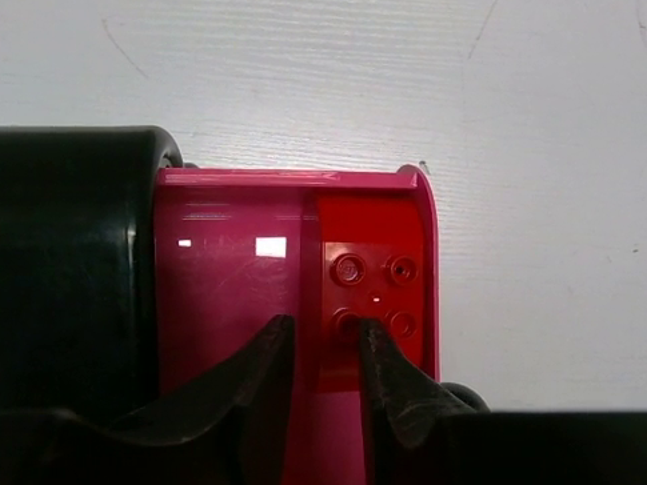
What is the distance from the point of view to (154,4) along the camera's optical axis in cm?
31.5

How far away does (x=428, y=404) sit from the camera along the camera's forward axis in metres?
0.082

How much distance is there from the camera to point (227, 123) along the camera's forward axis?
1.037 ft

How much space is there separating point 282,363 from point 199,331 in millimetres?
39

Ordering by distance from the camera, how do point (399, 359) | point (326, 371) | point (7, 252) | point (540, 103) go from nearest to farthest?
point (399, 359) → point (7, 252) → point (326, 371) → point (540, 103)

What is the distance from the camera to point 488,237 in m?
0.326

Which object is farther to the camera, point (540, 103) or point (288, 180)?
point (540, 103)

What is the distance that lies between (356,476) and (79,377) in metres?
0.096

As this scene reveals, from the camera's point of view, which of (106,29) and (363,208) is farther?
(106,29)

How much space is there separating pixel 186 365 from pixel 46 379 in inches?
1.65

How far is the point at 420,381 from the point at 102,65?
0.955 ft

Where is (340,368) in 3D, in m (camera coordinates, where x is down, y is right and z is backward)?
(0.036, 0.005, -0.149)

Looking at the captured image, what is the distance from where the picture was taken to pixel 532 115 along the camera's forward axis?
332mm

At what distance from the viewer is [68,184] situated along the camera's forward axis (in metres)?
0.131

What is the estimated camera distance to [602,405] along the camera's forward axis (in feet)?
1.078

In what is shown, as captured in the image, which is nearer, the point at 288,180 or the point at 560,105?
the point at 288,180

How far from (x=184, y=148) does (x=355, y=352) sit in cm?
20.6

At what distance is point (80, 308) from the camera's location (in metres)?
0.125

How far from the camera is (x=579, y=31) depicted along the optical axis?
13.23 inches

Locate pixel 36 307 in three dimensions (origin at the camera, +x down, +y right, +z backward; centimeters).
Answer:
(1.5, -6.8, -12.6)

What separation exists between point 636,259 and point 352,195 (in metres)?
0.264

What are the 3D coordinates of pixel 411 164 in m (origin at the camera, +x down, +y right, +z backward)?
(-0.048, 0.054, -0.324)

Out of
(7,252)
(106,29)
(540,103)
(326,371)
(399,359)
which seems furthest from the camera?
(540,103)
